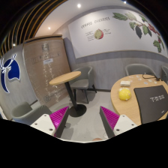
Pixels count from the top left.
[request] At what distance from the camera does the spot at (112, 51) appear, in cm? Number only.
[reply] 116.4
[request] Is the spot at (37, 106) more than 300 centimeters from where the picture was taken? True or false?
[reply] false
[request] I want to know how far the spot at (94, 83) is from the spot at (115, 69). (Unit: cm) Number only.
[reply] 72.1
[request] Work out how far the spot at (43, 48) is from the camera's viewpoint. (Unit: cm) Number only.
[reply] 124.8
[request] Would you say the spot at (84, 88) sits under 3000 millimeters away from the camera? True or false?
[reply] true
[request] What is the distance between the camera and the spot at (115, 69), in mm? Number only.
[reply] 1338
